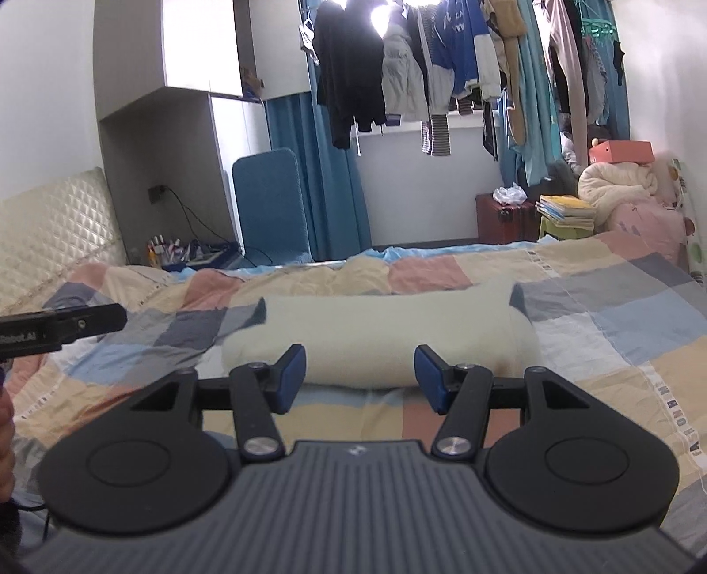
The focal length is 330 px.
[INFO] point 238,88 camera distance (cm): 157
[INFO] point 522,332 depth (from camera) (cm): 31
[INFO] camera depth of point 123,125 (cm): 117
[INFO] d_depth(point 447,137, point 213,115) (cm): 25
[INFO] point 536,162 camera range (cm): 123
